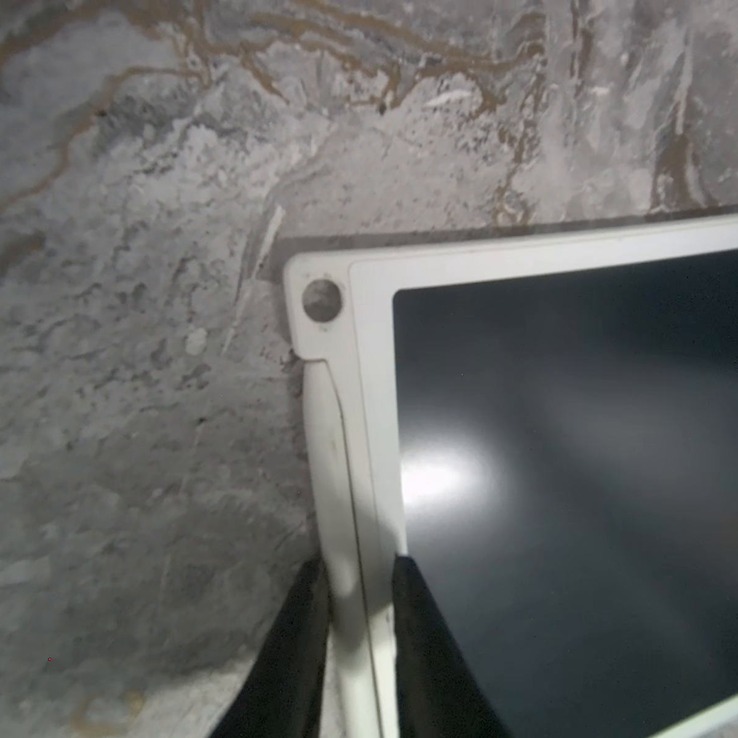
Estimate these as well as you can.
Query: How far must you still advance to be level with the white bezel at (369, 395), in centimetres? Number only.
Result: 0.9
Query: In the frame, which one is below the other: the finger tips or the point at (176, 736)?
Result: the point at (176, 736)
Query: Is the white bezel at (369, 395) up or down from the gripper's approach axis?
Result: up
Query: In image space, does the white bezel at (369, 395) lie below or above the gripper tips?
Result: above
